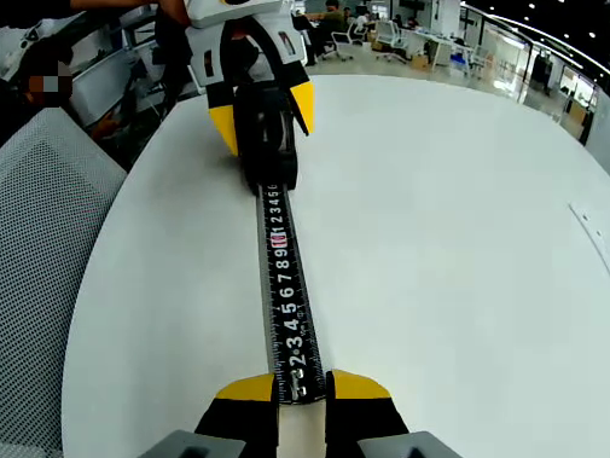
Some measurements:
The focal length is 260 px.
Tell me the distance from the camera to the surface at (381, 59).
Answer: ~332.7 centimetres
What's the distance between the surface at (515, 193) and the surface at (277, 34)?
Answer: ~28.5 centimetres
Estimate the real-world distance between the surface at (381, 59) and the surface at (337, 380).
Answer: ~444.2 centimetres
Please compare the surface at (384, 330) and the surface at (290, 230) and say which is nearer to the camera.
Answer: the surface at (384, 330)
